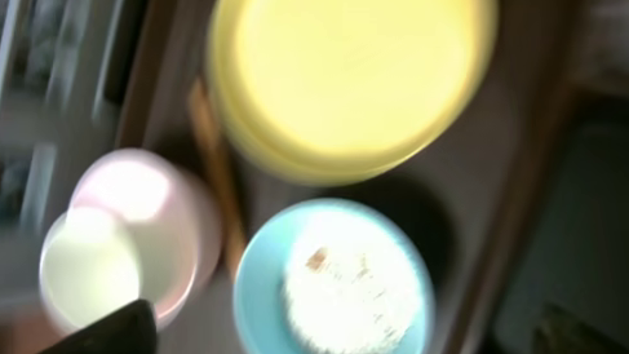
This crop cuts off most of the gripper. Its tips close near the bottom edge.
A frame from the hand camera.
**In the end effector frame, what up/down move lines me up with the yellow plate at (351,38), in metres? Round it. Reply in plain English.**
Around 0.04 meters up, I think.

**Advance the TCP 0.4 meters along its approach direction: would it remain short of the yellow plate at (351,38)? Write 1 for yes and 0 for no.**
0

